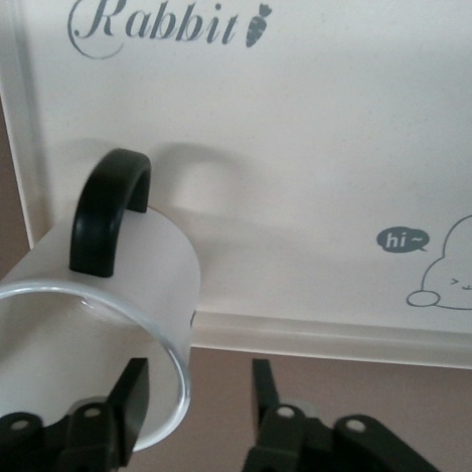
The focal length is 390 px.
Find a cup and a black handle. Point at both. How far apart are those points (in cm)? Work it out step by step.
Cup: pixel (45, 341), depth ≈ 19.4 cm
Black handle: pixel (117, 185), depth ≈ 13.7 cm
Gap in the image plane ≈ 8.6 cm
Depth gap = 19.4 − 13.7 = 5.7 cm
Distance = √(gap in the image plane² + depth gap²) = √(8.6² + 5.7²) = 10.3 cm
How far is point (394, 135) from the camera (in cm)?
18.3
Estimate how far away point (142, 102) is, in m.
0.181
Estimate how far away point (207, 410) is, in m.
0.291
